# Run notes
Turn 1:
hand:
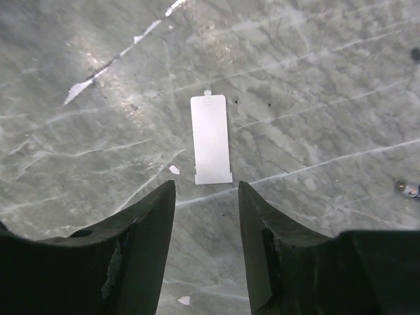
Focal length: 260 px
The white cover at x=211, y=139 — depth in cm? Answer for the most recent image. 18.1
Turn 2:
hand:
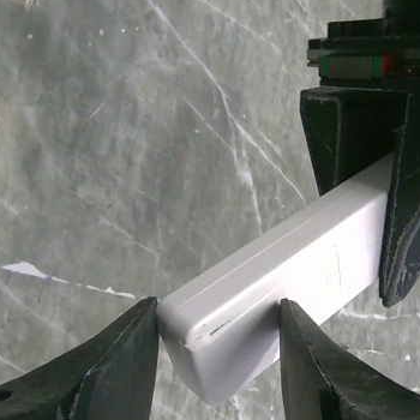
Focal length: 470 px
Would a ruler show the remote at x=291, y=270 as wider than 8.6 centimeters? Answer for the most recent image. no
